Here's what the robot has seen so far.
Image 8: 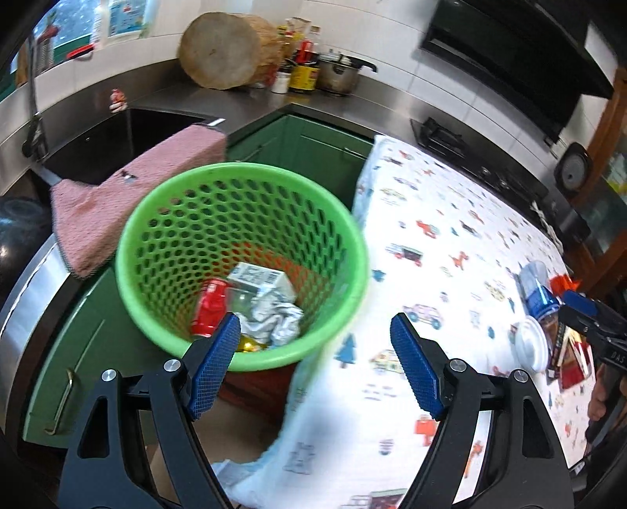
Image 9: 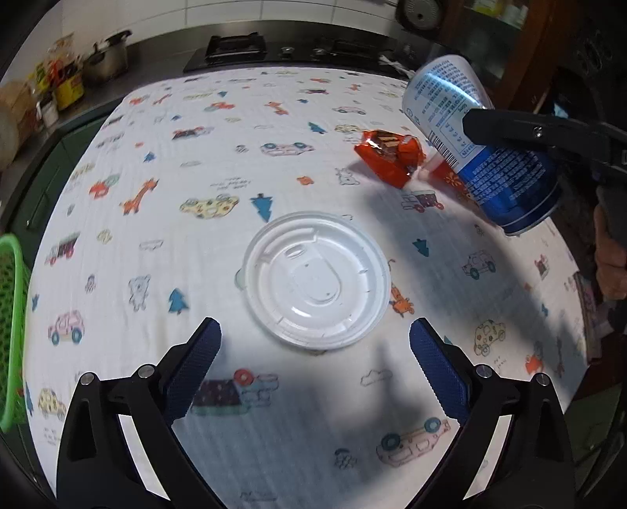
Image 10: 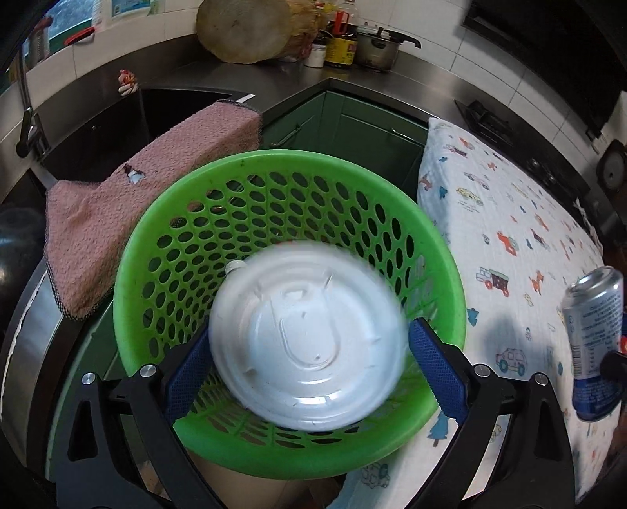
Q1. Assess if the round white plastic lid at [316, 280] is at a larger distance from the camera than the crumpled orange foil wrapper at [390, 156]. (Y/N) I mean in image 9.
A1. N.

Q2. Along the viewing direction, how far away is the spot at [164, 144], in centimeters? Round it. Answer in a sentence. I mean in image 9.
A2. It's roughly 23 cm from the lens.

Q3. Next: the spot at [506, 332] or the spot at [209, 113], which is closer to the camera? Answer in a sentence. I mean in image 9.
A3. That's the spot at [506, 332].

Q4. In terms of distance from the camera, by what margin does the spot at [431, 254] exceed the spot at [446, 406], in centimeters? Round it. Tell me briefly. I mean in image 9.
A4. 13 cm, approximately.

